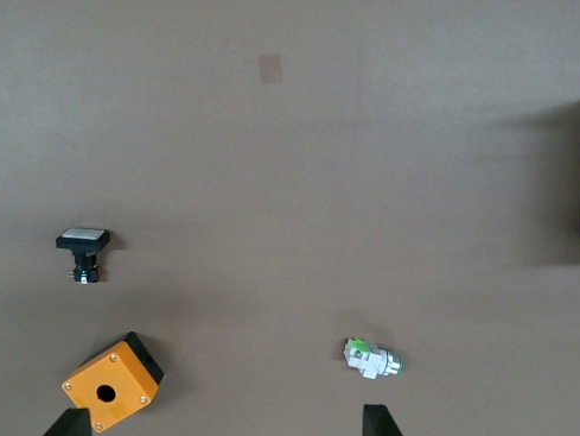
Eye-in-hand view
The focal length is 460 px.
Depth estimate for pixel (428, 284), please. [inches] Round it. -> 22in
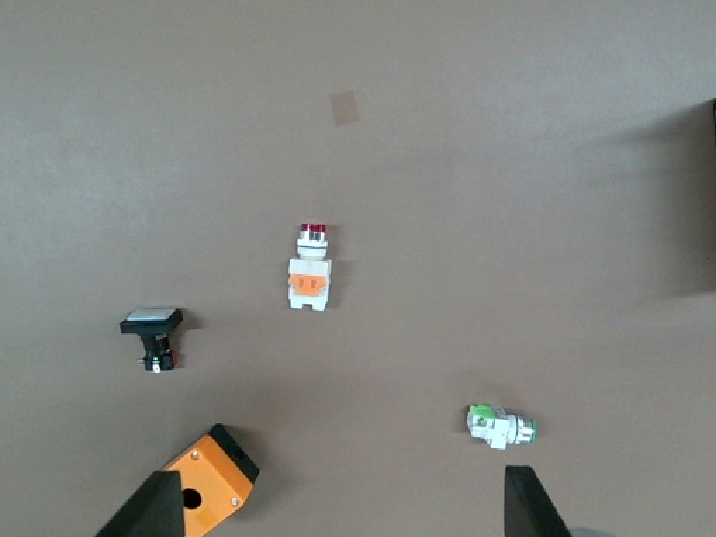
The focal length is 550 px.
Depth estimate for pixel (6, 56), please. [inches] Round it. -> 21in
